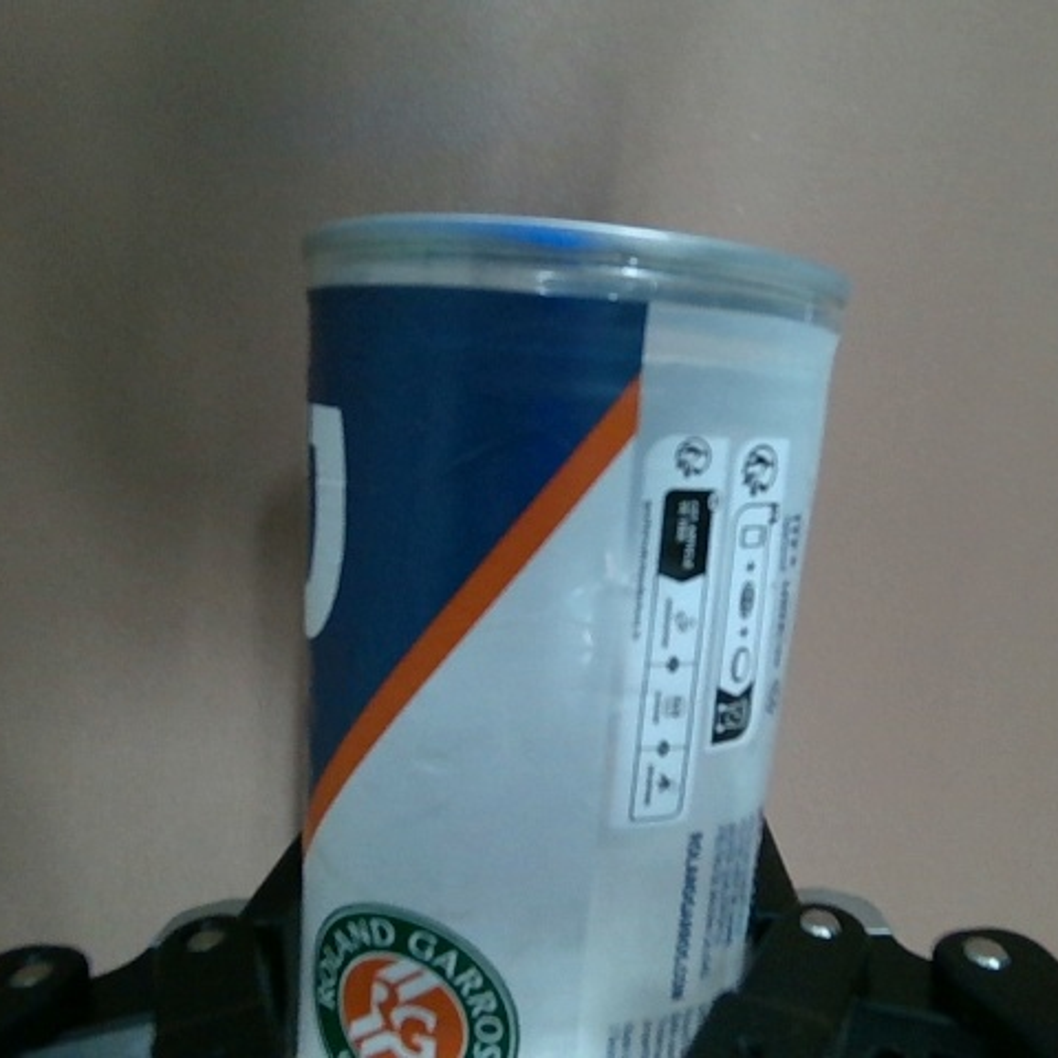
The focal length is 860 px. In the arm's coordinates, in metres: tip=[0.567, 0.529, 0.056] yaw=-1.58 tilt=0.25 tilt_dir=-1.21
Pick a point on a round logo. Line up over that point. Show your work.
Round logo: pixel (404, 990)
Where the gripper would land: (537, 842)
Gap right in the picture ≈ -0.026 m
Gap up in the picture ≈ 0.006 m (measured parallel to the ground, though from here the point appears below the landing spot)
Picture right, in the arm's axes = (cos(yaw), sin(yaw)) = (cos(-1.58), sin(-1.58)) = (-0.009, -1.000)
Picture up, in the arm's axes = (-sin(yaw), cos(yaw)) = (1.000, -0.009)
Move = gap right × picture right + gap up × picture up = -0.026 × (-0.009, -1.000) + 0.006 × (1.000, -0.009) = (0.006, 0.026) m
Goal = tip + move = (0.567, 0.529) + (0.006, 0.026) = (0.573, 0.555) m
Length of the move = √(0.006² + 0.026²) = 0.027 m
Already lined up (within 0.02 m)? 0.027 ≥ 0.02, so no
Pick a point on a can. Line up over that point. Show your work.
Can: pixel (567, 413)
Where the gripper would land: (537, 842)
Gap right in the picture ≈ -0.008 m (measured parallel to the ground, though from here the point appears right of the landing spot)
Gap up in the picture ≈ 0.075 m
Picture right, in the arm's axes = (cos(yaw), sin(yaw)) = (cos(-1.58), sin(-1.58)) = (-0.009, -1.000)
Picture up, in the arm's axes = (-sin(yaw), cos(yaw)) = (1.000, -0.009)
Move = gap right × picture right + gap up × picture up = -0.008 × (-0.009, -1.000) + 0.075 × (1.000, -0.009) = (0.075, 0.007) m
Goal = tip + move = (0.567, 0.529) + (0.075, 0.007) = (0.642, 0.536) m
Length of the move = √(0.075² + 0.007²) = 0.075 m
Already lined up (within 0.02 m)? 0.075 ≥ 0.02, so no
